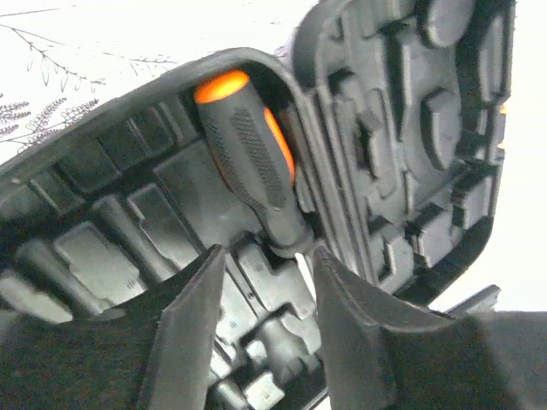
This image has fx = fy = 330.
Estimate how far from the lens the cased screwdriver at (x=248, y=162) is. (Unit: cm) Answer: About 14.5 cm from the camera.
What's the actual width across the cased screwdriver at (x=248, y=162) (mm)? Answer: Somewhere near 32 mm.
